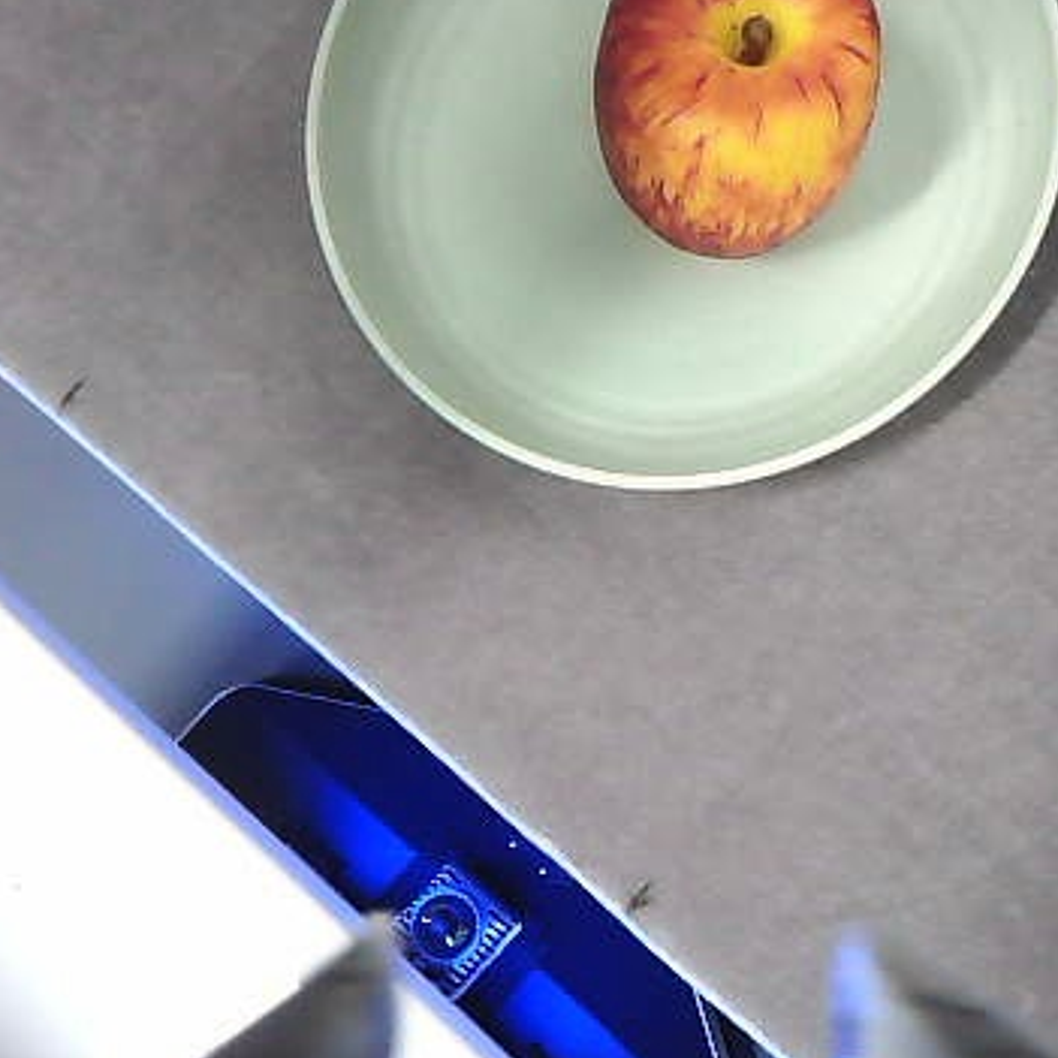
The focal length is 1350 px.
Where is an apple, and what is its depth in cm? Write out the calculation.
Position in the image: (736, 88)
Edge pixels: (598, 120), (869, 120)
Size in the image = 869 - 598 = 271 px
Actual size ≈ 6.3 cm
Distance from the camera = focal length * actual size / size in the image = 1350 * 6.3 / 271 = 31.4 cm
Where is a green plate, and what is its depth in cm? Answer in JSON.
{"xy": [610, 357], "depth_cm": 37.7}
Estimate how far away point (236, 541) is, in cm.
38.6
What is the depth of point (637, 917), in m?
0.362
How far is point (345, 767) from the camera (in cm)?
101.9
